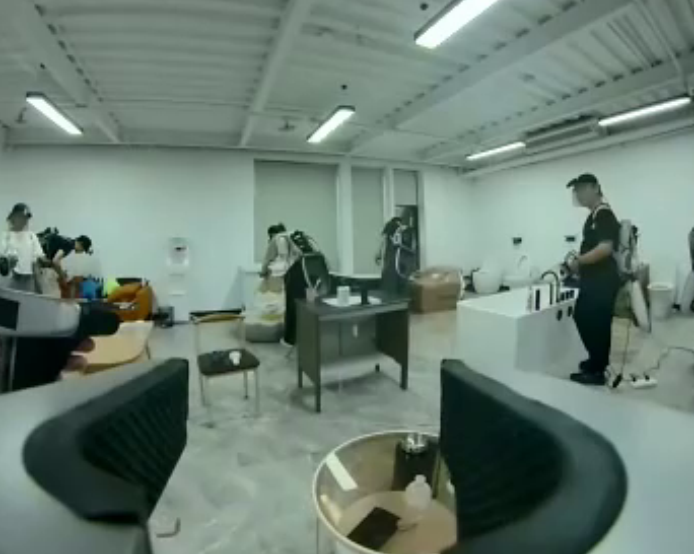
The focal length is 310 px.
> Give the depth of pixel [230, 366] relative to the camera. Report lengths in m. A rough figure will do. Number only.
2.0
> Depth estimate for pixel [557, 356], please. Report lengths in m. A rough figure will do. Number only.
2.7
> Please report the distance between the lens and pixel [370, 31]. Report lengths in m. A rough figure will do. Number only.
2.0
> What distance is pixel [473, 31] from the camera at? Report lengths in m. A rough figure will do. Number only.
2.0
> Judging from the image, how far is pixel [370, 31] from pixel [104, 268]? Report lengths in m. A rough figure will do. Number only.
4.7
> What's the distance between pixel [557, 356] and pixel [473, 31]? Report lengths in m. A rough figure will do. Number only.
3.0
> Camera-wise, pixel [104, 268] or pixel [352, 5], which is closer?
pixel [352, 5]
